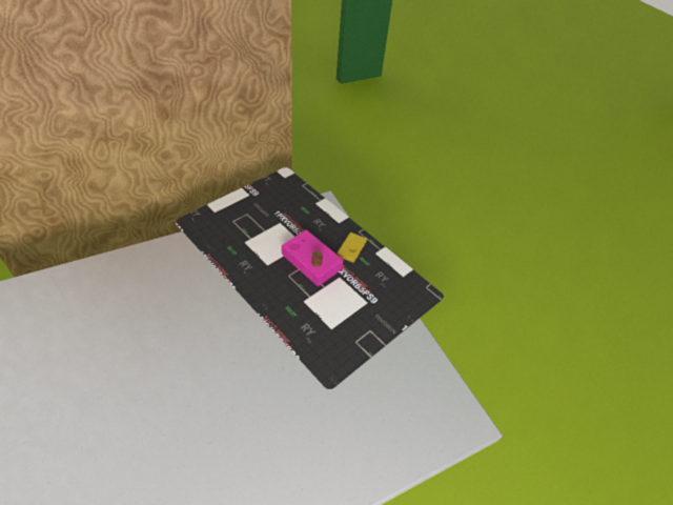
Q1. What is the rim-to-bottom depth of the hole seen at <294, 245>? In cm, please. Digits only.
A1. 0.5

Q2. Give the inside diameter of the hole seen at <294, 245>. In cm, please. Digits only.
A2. 2.8

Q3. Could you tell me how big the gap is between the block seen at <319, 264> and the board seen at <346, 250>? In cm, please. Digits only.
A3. 1.8

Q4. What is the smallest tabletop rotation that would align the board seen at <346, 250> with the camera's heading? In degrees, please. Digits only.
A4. 21

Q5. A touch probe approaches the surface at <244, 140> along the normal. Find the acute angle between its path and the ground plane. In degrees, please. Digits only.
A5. 0

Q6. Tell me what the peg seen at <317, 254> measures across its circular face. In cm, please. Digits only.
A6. 2.4

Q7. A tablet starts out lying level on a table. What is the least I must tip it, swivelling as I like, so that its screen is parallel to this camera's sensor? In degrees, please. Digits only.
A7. 42

